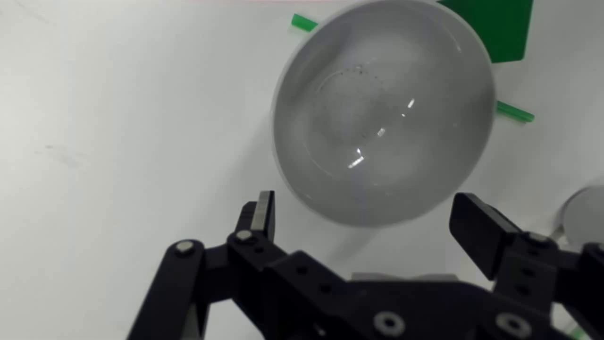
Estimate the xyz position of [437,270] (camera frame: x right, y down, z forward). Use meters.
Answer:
(0.158, 0.114, 0.365)

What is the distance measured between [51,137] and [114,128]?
47 millimetres

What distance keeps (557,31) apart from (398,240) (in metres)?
0.24

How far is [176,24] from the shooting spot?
240 millimetres

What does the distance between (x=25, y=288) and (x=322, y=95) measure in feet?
1.01

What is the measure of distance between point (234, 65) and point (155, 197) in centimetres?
13.1

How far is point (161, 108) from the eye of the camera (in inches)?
10.11

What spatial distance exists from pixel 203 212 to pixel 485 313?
253 millimetres

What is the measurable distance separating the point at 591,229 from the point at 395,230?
19.3 cm

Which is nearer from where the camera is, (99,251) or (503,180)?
(99,251)

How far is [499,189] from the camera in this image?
0.34 m

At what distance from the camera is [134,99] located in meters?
0.25

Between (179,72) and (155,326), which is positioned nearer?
(155,326)

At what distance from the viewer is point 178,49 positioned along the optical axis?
245 mm

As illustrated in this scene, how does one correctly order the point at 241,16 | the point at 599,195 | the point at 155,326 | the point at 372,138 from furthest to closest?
the point at 599,195 > the point at 372,138 > the point at 241,16 > the point at 155,326

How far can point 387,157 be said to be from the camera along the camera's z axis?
26.7 centimetres

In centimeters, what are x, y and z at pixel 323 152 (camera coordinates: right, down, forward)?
(2.2, -1.4, 26.7)

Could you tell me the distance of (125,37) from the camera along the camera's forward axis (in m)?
0.24

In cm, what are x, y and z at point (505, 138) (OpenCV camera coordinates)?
(20.7, -3.1, 32.2)

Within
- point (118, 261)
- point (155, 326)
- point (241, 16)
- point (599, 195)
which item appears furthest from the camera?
point (599, 195)

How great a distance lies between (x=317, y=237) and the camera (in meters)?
0.32

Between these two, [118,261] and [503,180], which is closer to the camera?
[118,261]

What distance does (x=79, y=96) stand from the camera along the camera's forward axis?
244 millimetres
